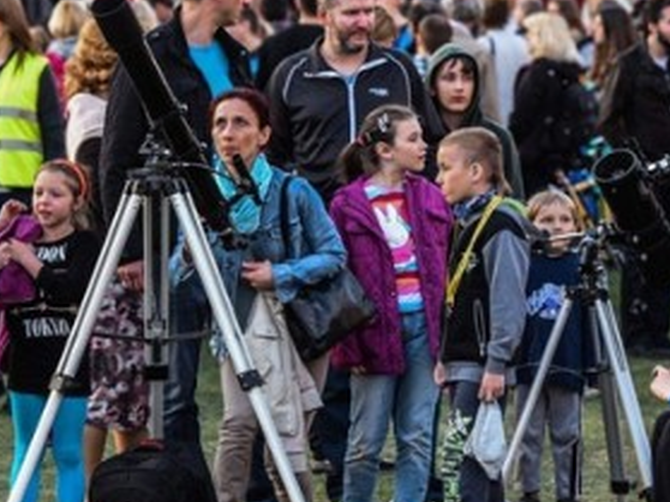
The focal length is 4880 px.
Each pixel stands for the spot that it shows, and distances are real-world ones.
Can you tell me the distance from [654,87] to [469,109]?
7484 mm

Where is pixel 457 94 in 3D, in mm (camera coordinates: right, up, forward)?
(465, 593, 18560)

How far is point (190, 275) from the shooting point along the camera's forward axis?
15547 mm

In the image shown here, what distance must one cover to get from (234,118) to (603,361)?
5.38 ft

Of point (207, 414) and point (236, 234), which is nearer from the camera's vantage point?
point (236, 234)

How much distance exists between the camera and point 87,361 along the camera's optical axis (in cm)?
1600

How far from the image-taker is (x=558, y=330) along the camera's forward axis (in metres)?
16.4

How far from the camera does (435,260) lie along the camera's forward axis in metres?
16.4

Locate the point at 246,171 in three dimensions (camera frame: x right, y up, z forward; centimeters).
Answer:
(-28, 25, 1556)

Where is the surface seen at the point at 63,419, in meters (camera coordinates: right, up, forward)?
(-0.88, -0.55, 15.89)

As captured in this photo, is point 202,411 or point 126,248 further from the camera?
point 202,411

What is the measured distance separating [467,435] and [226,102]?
1.33 metres

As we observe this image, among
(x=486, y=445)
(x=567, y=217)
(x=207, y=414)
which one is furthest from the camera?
(x=207, y=414)

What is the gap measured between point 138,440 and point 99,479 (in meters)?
1.53

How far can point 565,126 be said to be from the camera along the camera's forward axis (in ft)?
86.1

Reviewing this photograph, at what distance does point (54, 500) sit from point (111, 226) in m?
4.02

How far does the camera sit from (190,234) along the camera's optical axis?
1420cm

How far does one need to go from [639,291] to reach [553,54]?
54.1 inches

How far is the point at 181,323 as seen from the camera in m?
15.9

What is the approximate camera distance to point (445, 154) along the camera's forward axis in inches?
649

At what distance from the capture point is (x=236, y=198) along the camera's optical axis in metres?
15.5

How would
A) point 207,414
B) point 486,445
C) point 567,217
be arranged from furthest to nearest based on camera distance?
point 207,414
point 567,217
point 486,445

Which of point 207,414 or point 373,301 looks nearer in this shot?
point 373,301
